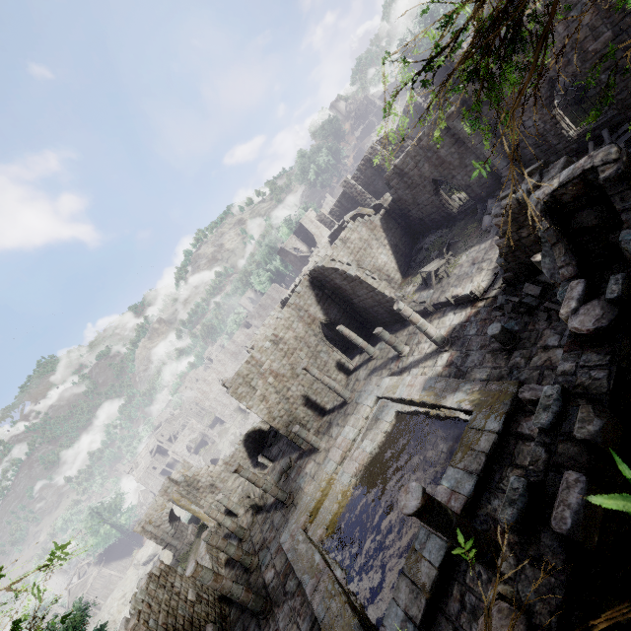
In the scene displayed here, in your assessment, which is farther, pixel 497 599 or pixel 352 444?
pixel 352 444

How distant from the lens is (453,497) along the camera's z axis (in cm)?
941

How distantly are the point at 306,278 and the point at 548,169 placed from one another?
16653 millimetres

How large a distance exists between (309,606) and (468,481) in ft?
27.5

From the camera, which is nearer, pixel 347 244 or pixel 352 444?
pixel 352 444

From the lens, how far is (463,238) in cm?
2181

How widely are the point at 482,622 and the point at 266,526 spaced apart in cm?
1904

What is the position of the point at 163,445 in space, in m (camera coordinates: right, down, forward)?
(-33.98, 28.92, 70.38)

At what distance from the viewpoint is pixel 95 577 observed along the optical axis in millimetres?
59469

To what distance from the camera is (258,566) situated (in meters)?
16.8

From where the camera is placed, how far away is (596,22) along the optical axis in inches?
504

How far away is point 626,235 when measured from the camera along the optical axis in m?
4.13

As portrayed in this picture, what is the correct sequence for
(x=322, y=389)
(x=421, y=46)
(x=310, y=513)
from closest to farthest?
(x=310, y=513) → (x=322, y=389) → (x=421, y=46)

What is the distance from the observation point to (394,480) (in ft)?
42.3

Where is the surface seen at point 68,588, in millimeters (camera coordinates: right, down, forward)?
(-45525, 50251, 58156)

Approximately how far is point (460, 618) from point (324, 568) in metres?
6.23

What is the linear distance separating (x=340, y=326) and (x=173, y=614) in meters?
16.5

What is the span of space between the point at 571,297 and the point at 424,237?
22894 mm

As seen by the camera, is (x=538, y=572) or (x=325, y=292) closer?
(x=538, y=572)

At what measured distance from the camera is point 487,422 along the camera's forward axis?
10180 millimetres

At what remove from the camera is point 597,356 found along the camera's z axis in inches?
161

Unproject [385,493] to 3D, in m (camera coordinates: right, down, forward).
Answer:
(2.87, 7.25, 12.86)

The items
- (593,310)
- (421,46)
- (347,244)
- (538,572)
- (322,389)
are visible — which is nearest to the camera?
(538,572)
